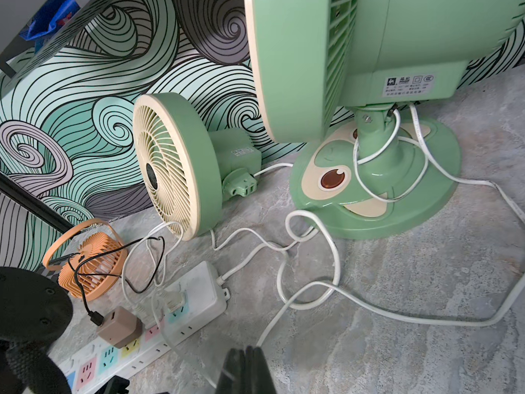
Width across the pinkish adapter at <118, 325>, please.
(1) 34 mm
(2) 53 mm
2
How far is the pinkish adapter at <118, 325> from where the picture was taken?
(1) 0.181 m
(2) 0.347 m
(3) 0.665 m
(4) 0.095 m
2
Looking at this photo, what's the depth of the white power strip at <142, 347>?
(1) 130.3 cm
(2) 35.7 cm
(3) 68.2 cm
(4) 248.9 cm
2
